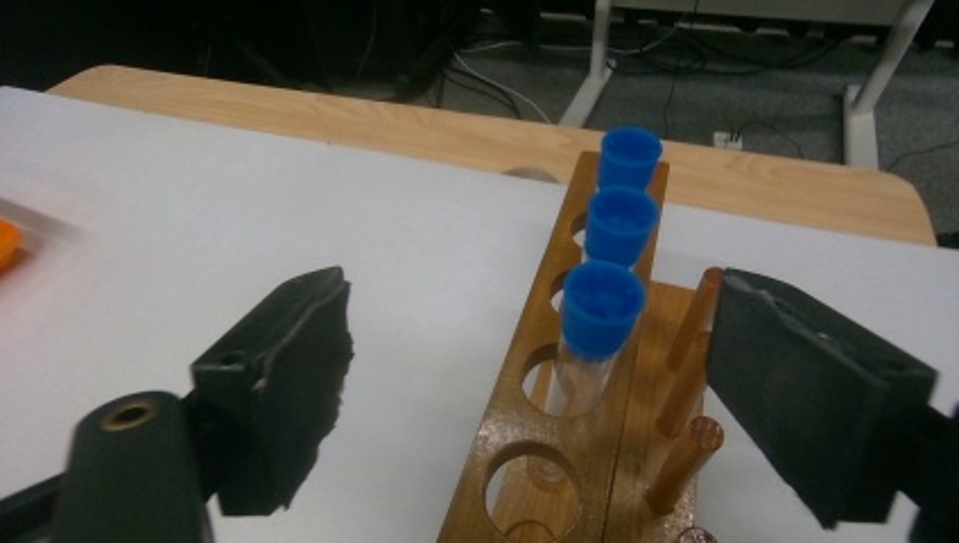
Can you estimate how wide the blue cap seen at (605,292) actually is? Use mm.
15mm.

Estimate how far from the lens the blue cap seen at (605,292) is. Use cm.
10.4cm.

